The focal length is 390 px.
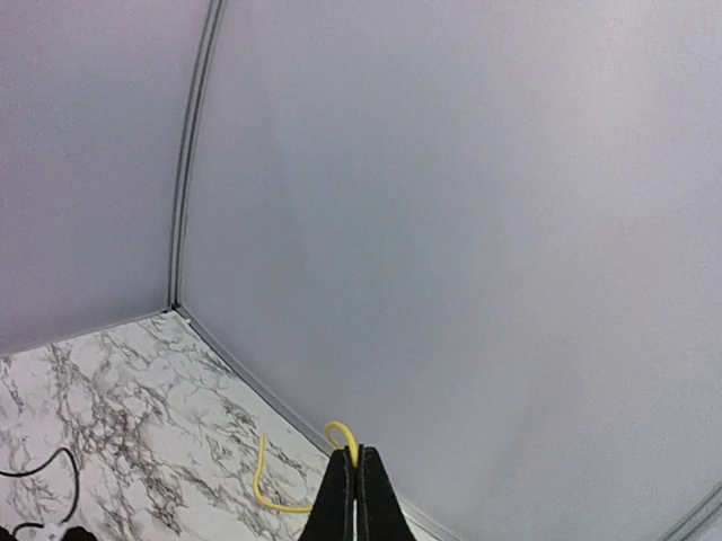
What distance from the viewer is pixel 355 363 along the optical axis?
0.651 meters

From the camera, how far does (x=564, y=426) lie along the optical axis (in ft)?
1.445

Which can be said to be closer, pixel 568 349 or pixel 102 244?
pixel 568 349

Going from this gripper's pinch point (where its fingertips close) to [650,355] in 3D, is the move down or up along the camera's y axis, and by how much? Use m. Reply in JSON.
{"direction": "down", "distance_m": 0.054}

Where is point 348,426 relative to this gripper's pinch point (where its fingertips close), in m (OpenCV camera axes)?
(-0.008, 0.246, 0.595)

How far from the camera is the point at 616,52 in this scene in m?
0.327

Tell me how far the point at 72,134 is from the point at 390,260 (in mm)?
690

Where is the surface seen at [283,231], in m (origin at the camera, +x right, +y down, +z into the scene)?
(-0.125, -0.066, 0.709)

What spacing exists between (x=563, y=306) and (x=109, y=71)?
0.912m

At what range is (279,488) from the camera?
59.3 cm

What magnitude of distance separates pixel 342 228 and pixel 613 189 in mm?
403

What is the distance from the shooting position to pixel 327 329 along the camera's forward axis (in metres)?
0.678

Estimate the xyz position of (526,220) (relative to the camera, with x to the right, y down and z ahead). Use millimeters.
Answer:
(214, -58, 443)

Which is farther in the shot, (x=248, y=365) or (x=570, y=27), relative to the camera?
(x=248, y=365)

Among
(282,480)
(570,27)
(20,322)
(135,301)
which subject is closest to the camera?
(570,27)

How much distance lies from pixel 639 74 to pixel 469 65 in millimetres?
217

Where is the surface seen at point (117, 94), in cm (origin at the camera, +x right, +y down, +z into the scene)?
(-50.0, -37.1, 67.3)

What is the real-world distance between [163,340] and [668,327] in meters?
0.976

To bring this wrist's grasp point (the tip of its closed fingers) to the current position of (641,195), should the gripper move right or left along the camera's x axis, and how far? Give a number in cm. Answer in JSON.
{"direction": "right", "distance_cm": 32.5}

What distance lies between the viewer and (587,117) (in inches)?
14.59

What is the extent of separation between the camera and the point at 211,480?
566 millimetres

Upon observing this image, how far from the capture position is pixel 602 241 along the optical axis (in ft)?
1.268

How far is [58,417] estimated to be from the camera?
0.550 meters

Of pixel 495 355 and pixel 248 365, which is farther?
pixel 248 365

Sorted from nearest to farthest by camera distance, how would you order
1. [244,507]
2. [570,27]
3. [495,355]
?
[570,27]
[495,355]
[244,507]

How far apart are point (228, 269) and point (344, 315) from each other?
33.3cm

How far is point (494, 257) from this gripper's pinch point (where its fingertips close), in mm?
428
